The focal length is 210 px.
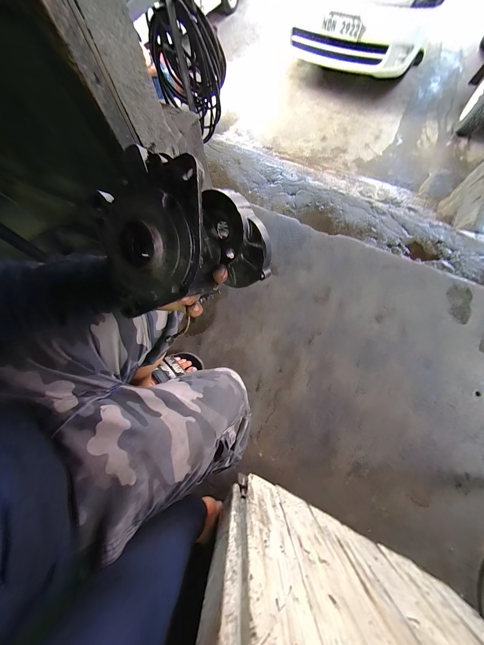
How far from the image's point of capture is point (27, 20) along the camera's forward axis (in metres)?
0.333

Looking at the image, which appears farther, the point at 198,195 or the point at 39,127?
the point at 39,127

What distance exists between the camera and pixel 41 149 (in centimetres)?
72.8

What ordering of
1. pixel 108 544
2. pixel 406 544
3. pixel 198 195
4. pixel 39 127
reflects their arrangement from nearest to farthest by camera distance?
pixel 198 195
pixel 108 544
pixel 406 544
pixel 39 127

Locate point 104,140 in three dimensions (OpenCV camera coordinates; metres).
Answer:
(-0.395, -0.521, 0.614)

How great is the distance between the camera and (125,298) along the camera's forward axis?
0.745 feet

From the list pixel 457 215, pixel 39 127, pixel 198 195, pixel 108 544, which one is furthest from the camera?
pixel 457 215

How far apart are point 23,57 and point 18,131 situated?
0.378 m

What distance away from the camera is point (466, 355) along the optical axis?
70.3 centimetres

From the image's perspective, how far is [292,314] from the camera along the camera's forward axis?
2.490ft

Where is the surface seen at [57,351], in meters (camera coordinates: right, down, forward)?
(-0.271, 0.043, 0.315)

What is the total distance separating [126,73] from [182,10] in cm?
65.5

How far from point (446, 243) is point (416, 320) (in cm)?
68.8

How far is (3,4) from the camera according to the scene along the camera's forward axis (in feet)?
1.086

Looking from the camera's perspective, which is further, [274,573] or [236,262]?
[274,573]

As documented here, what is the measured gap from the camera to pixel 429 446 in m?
0.620

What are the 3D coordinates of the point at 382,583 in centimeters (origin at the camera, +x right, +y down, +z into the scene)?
(26.8, 49.7, 40.9)

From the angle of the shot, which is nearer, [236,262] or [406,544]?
[236,262]

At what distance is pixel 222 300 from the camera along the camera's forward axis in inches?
30.37

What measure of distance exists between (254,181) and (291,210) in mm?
299

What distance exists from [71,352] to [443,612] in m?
0.835

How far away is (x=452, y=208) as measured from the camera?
1458 millimetres

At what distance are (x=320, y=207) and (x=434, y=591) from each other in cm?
143.0
